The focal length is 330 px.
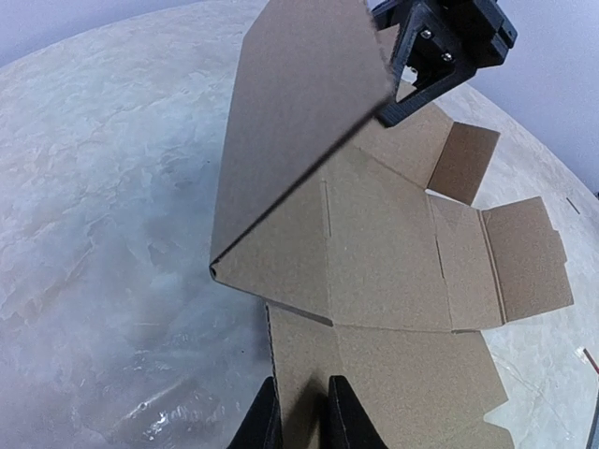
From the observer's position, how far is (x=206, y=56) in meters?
0.321

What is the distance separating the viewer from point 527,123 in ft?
1.599

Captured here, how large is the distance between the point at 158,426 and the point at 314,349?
0.309ft

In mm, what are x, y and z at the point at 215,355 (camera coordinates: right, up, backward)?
(-44, -67, -158)

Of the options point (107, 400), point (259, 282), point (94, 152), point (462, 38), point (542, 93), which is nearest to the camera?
point (259, 282)

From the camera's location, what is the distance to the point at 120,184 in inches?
7.99

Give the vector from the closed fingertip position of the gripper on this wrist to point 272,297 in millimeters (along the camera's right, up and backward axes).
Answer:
(-11, 26, -15)

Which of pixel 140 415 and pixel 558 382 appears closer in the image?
pixel 140 415

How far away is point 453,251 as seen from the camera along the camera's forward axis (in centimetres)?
21.2

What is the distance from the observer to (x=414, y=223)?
7.92 inches

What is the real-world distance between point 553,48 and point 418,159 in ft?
1.501

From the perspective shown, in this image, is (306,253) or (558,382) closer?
(306,253)

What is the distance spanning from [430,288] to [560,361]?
167 mm

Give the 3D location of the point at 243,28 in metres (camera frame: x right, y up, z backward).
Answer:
(-0.076, 0.263, -0.384)

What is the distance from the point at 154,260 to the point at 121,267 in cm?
2.1

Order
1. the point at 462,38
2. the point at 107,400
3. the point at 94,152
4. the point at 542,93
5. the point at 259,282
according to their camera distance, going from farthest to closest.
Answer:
the point at 542,93
the point at 94,152
the point at 462,38
the point at 107,400
the point at 259,282

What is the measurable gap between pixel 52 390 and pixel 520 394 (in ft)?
0.964

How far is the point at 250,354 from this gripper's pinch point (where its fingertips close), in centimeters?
7.6

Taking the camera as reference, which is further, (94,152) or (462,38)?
(94,152)

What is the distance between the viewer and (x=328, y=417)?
8.2 centimetres

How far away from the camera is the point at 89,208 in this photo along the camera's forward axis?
186 mm

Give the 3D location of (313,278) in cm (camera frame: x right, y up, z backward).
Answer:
(0.5, -2.1, -12.9)

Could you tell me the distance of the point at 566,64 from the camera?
0.389 metres

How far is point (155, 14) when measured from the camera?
372 mm

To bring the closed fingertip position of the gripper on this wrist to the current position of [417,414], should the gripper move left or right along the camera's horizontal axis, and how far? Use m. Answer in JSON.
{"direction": "right", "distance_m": 0.052}

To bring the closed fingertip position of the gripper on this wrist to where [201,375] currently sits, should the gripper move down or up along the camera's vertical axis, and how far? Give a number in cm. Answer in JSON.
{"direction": "down", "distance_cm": 2.5}

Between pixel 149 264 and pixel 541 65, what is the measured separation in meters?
0.637
